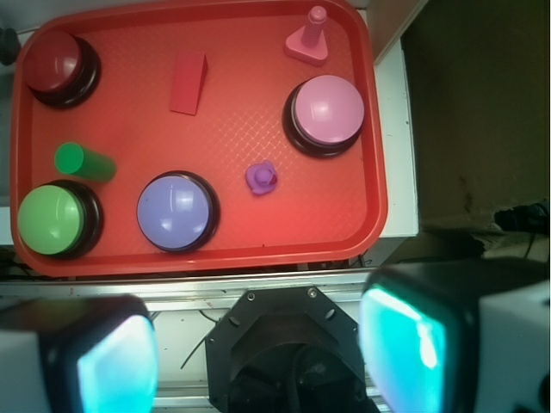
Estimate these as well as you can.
Which direction, left or right in the image, do you nudge the red button seen at x=56, y=63 to move it farther from the wedge? Answer in JSON.
Answer:
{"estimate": "left"}
After a horizontal flip (left swapped with right), which half of the image would the wedge be in, left or right? Answer in JSON.
Answer:
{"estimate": "right"}
